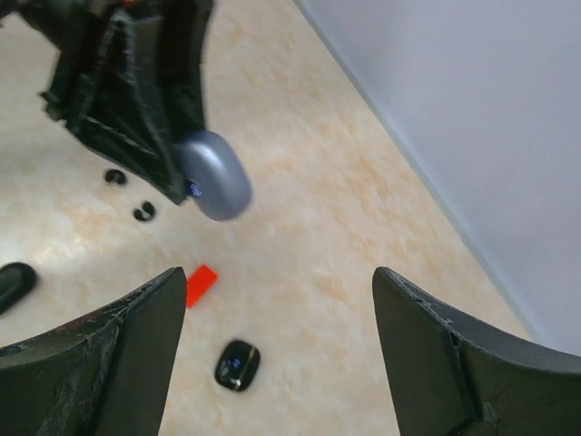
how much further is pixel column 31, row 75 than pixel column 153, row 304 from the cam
~42.4 cm

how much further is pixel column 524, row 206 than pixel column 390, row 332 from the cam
~44.5 cm

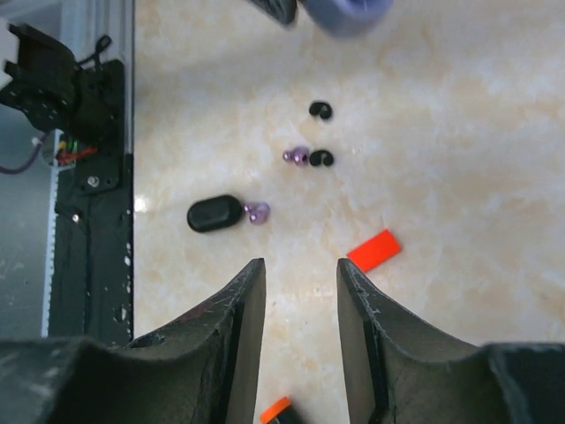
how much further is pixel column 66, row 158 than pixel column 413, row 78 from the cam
~12.9 cm

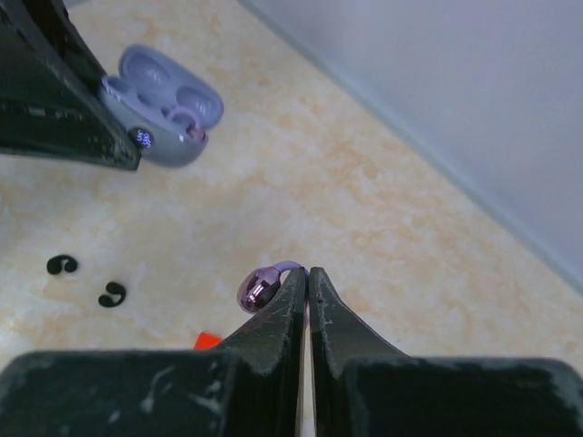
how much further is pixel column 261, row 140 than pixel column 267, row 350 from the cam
~46.8 cm

